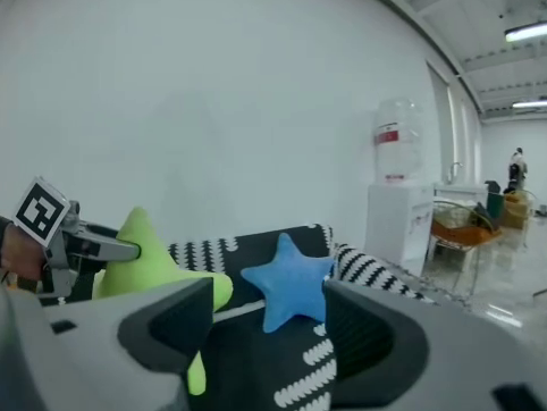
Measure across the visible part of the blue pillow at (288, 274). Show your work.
Real size ≈ 30.9 cm
Edges: (280, 234), (296, 315)
Size in pixels = √((296 − 280)² + (315 − 234)²) = 83 px
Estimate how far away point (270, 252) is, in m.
0.693
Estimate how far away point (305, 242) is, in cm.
75.8
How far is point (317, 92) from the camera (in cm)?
78.9
